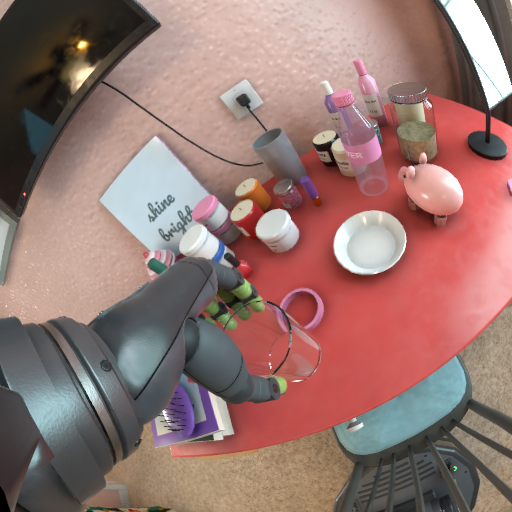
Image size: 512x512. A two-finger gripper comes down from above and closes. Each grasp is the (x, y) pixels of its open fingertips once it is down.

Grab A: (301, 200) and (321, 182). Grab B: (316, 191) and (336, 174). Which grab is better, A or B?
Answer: A

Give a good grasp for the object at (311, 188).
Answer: [[301, 195], [319, 185]]

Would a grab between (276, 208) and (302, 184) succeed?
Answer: Yes

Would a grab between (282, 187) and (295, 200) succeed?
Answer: No

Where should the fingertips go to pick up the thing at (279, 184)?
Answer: [[276, 203], [301, 187]]

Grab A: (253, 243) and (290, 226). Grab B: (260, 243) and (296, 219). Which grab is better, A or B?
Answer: B

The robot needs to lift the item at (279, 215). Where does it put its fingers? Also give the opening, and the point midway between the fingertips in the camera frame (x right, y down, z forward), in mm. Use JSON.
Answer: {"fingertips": [[261, 247], [297, 218]], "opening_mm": 90, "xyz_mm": [45, -45, 430]}

